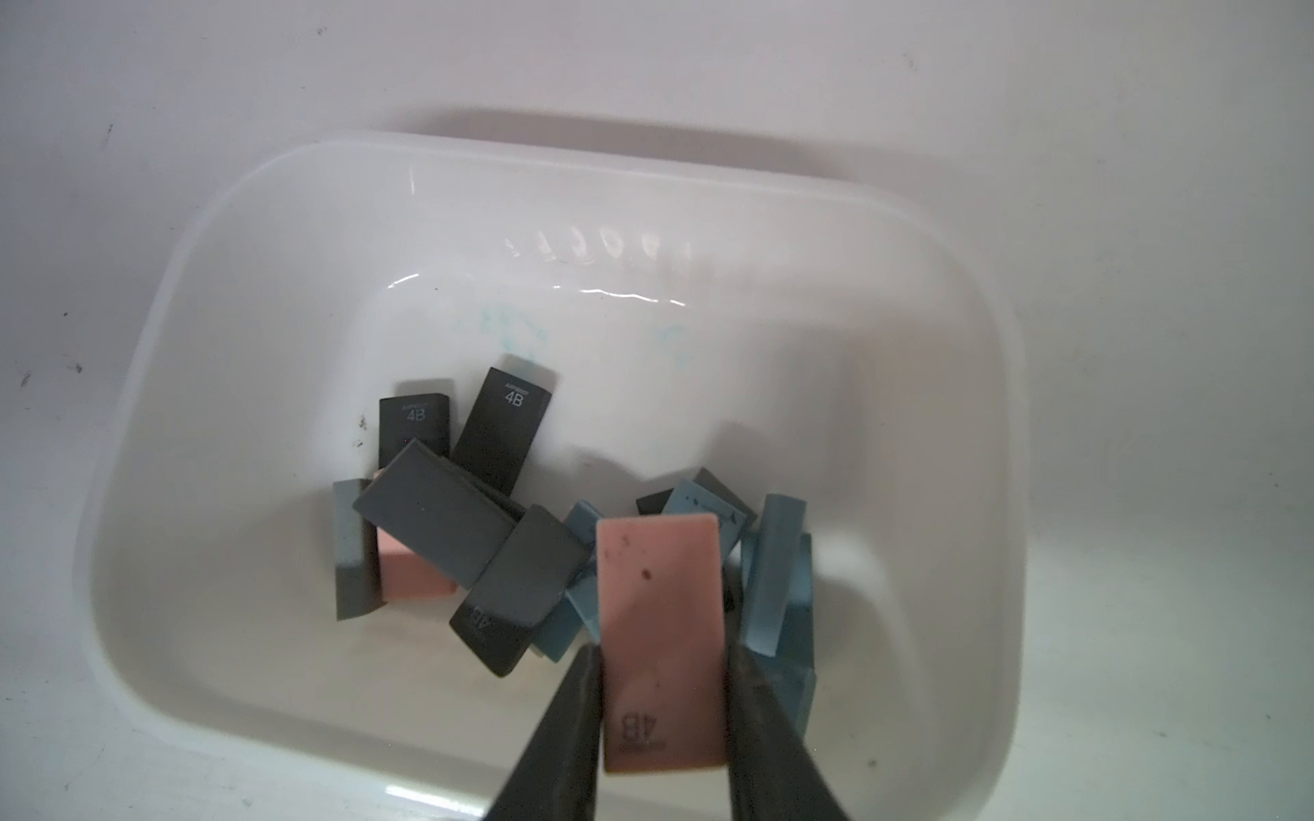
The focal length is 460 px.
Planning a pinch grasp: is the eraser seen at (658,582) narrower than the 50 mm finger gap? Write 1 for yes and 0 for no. 1
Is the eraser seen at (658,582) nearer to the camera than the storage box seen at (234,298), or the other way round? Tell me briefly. It's the eraser.
